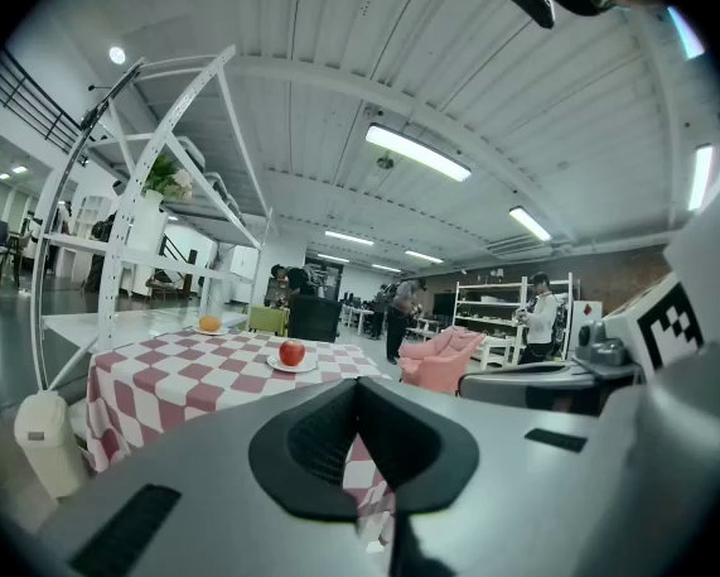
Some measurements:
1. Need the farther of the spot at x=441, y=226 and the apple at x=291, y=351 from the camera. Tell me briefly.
Probably the spot at x=441, y=226.
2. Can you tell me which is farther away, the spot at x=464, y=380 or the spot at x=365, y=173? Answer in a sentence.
The spot at x=365, y=173, it's more distant.
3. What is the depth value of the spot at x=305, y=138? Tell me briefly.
2.02 m.
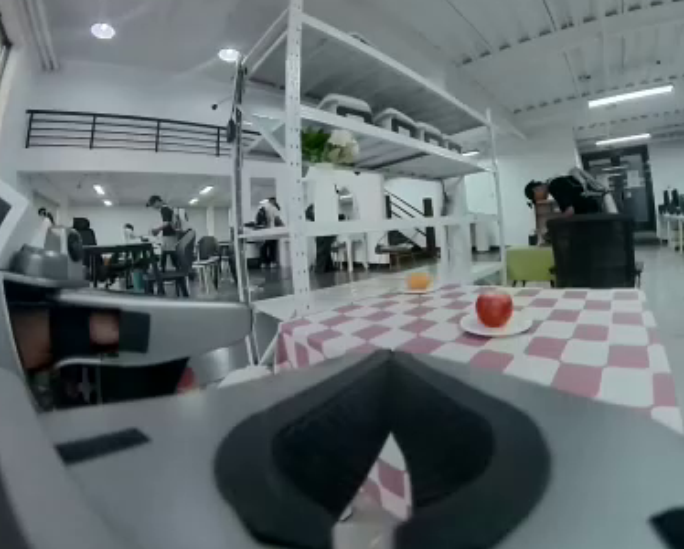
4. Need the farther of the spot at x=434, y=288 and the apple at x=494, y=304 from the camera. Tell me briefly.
Probably the spot at x=434, y=288.
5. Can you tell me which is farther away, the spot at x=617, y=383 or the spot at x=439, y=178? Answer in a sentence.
The spot at x=439, y=178, it's more distant.
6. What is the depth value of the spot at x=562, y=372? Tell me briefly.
0.32 m.
